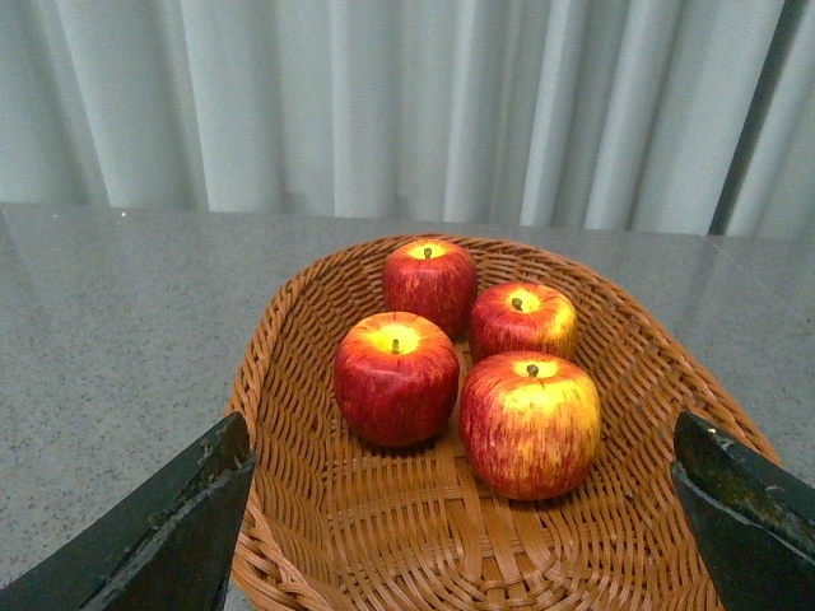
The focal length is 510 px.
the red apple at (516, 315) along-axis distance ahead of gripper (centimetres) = 19
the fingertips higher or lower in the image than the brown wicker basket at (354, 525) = higher
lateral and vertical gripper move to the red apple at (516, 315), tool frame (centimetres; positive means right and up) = 6, -8
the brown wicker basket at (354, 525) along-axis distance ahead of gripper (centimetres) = 8
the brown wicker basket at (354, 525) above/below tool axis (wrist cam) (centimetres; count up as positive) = -14
